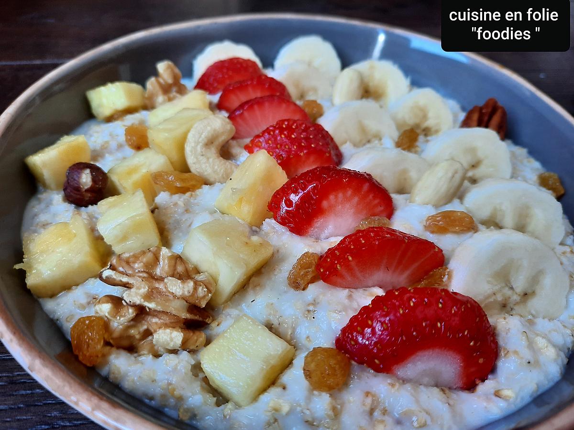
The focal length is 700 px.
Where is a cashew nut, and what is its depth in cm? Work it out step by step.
Location: (210, 149)
Edge pixels: (209, 184), (210, 116)
Size in pixels = √((210 - 209)² + (184 - 116)²) = 68 px
Real size ≈ 2.1 cm
Distance from the camera = focal length · real size / size in pixels = 700 · 2.1 / 68 = 21.6 cm
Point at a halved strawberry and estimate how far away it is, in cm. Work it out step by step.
Location: (423, 338)
Edge pixels: (342, 327), (497, 347)
Size in pixels = √((497 - 342)² + (347 - 327)²) = 156 px
Real size ≈ 3.8 cm
Distance from the camera = focal length · real size / size in pixels = 700 · 3.8 / 156 = 17.1 cm
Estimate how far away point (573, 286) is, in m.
0.192
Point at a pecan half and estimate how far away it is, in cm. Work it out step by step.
Location: (488, 117)
Edge pixels: (466, 114), (507, 120)
Size in pixels = √((507 - 466)² + (120 - 114)²) = 41 px
Real size ≈ 1.5 cm
Distance from the camera = focal length · real size / size in pixels = 700 · 1.5 / 41 = 25.6 cm
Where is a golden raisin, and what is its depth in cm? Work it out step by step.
Location: (177, 181)
Edge pixels: (151, 178), (204, 183)
Size in pixels = √((204 - 151)² + (183 - 178)²) = 53 px
Real size ≈ 1.6 cm
Distance from the camera = focal length · real size / size in pixels = 700 · 1.6 / 53 = 21.1 cm
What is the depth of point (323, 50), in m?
0.282
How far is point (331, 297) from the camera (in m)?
0.180
